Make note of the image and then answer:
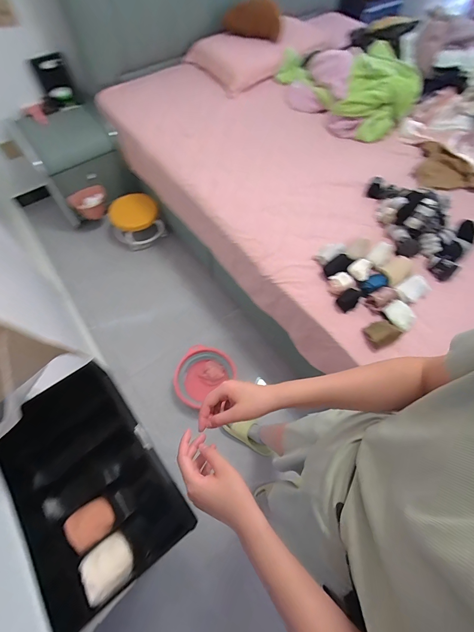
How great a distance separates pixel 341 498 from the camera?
15.01 inches

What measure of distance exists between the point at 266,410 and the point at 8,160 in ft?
6.884

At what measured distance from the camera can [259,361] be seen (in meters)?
1.589

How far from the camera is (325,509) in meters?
0.392

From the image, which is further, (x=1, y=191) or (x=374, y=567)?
(x=1, y=191)

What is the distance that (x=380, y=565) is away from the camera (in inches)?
10.74

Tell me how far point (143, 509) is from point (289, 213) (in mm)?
1002

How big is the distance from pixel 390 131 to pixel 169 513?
1.695 m

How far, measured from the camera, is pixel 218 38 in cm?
143.9

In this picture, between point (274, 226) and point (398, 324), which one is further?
point (274, 226)

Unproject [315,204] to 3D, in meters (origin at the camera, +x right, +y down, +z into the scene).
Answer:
(0.302, -0.429, 1.128)

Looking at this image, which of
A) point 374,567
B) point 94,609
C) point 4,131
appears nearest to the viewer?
point 374,567

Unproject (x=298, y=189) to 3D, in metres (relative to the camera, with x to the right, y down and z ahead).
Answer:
(0.246, -0.507, 1.174)

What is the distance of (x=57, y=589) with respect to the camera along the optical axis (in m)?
0.379

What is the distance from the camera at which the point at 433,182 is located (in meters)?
1.199

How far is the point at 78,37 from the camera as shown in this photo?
1521 mm

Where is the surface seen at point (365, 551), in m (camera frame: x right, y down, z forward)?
(0.133, 0.242, 0.301)

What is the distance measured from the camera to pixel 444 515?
222mm

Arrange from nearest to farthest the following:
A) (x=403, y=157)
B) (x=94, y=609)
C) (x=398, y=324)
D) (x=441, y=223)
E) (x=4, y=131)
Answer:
(x=94, y=609) < (x=398, y=324) < (x=441, y=223) < (x=403, y=157) < (x=4, y=131)

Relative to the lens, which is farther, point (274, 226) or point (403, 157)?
point (403, 157)

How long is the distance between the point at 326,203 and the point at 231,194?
0.375m

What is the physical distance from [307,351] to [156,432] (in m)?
0.800

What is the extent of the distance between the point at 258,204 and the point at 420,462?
1041 mm
